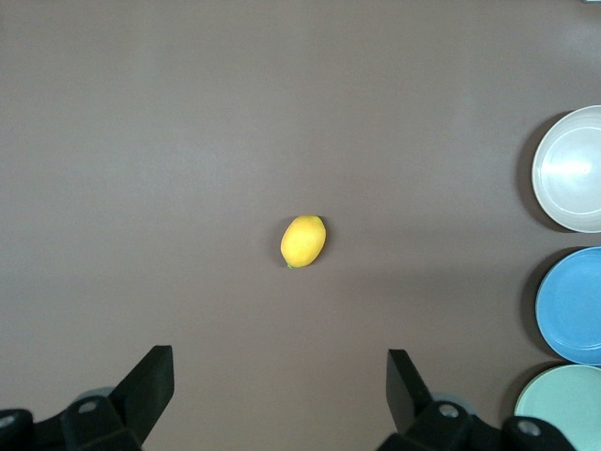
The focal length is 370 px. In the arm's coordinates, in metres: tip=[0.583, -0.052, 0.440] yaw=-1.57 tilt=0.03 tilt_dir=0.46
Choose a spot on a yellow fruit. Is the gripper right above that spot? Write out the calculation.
Yellow fruit: at (303, 240)
Where the gripper would land: (301, 255)
Error right in the image ≈ 0.005 m
Error up in the image ≈ 0.024 m
Image right, in the arm's axes = (cos(yaw), sin(yaw)) = (cos(-1.57), sin(-1.57)) = (0.001, -1.000)
Image up, in the arm's axes = (-sin(yaw), cos(yaw)) = (1.000, 0.001)
Move = error right × image right + error up × image up = 0.005 × (0.001, -1.000) + 0.024 × (1.000, 0.001) = (0.024, -0.005) m
Target = tip + move = (0.583, -0.052) + (0.024, -0.005) = (0.607, -0.057) m
Distance to move = √(0.024² + (-0.005)²) = 0.025 m
Lined up (within 0.02 m)? 0.025 ≥ 0.02, so no
